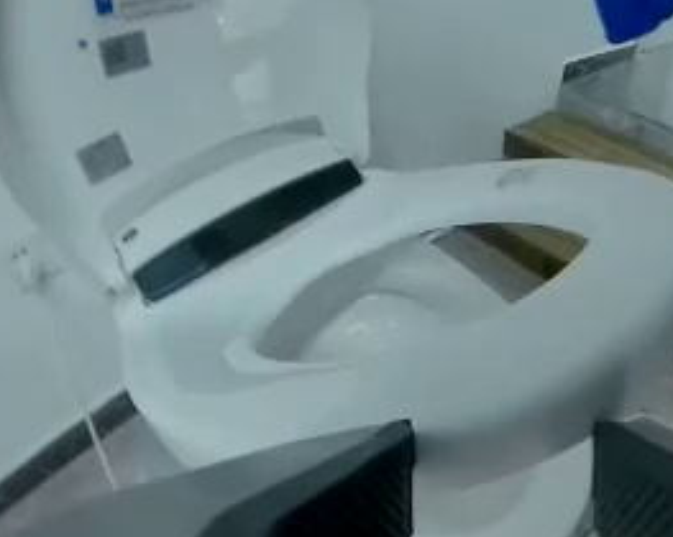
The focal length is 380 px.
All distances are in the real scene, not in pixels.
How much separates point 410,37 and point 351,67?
1.376ft

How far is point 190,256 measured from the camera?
44.2 cm

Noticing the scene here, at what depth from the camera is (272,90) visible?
0.493 meters

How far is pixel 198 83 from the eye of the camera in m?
0.443

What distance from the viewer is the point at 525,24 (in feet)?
3.087

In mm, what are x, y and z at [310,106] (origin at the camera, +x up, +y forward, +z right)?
(220, 530, -44)

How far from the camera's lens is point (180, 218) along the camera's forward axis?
1.540 ft

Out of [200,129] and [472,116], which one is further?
[472,116]

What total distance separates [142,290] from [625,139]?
144.7 cm

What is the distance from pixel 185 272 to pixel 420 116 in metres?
0.741

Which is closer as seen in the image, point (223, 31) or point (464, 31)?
point (223, 31)

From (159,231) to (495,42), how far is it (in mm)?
976

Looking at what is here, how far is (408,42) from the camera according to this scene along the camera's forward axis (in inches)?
31.42

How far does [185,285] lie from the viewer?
43.7 cm

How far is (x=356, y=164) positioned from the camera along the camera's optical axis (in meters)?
0.573

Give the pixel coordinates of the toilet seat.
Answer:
(635,254)

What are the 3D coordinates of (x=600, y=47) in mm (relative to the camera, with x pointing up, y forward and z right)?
(986, 1236, 1061)
